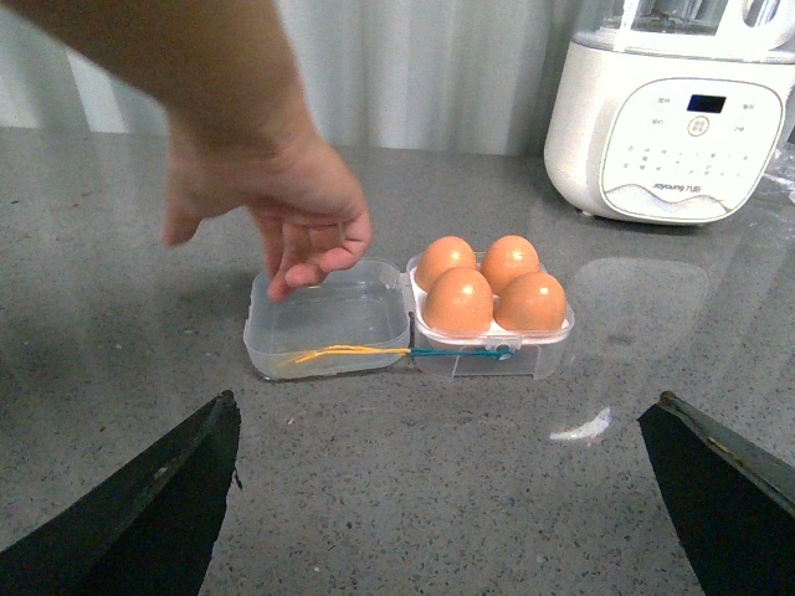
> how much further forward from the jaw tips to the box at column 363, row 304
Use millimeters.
The box at column 363, row 304: 251 mm.
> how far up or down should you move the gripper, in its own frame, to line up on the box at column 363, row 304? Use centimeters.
The TCP, moving up or down in the gripper's frame to center on the box at column 363, row 304, needs to go 11.9 cm down.
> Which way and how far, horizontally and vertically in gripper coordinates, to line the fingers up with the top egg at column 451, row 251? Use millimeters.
Move 28 mm to the right and 66 mm down.
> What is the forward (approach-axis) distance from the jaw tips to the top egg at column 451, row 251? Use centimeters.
Close to 22.9 cm.
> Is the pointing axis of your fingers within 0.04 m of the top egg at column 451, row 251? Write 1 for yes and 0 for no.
0
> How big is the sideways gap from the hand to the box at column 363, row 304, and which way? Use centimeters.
3.4 cm to the left, roughly.
